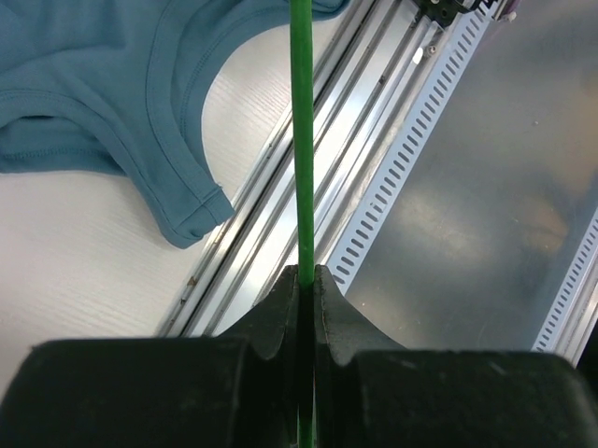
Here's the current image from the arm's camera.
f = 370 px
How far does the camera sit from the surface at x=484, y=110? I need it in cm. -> Around 44.9 centimeters.
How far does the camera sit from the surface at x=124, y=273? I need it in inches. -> Around 12.1 inches.
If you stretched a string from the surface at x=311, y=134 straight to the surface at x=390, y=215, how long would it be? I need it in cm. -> Roughly 31.8 centimeters.
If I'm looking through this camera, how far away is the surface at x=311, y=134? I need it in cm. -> I'd say 10.6 centimeters.
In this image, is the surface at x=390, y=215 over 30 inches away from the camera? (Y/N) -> N
